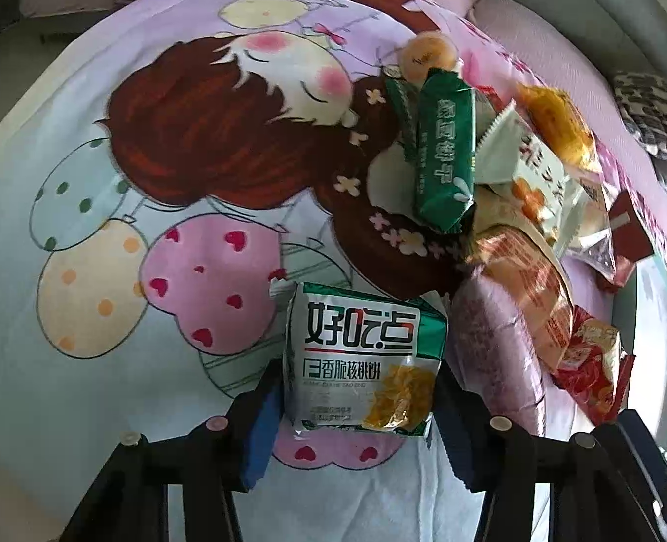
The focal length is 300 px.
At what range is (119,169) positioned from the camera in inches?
4.47

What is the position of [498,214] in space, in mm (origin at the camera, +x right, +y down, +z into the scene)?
(81, -29, 133)

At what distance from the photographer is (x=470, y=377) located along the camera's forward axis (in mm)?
112

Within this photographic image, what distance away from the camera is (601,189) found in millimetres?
158

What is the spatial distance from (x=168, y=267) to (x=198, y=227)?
22mm

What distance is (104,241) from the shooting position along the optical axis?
0.106 m

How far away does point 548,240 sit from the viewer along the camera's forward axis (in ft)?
0.490

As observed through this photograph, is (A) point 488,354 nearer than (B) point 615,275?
Yes

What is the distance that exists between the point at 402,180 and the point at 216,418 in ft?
0.479

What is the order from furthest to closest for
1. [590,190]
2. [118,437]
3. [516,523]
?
[590,190] > [118,437] > [516,523]

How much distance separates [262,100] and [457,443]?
7.02 inches

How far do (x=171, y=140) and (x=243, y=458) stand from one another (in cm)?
14.0

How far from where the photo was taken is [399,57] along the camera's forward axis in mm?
184

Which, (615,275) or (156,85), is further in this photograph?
(615,275)

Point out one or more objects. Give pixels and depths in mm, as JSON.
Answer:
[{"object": "green-and-white biscuit packet", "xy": [364, 359], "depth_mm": 102}, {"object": "cartoon-print cloth", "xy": [169, 205], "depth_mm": 120}]

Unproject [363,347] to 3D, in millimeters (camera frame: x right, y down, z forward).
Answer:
(10, 27, 103)

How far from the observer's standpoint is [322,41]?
0.543 ft

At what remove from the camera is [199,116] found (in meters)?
0.132
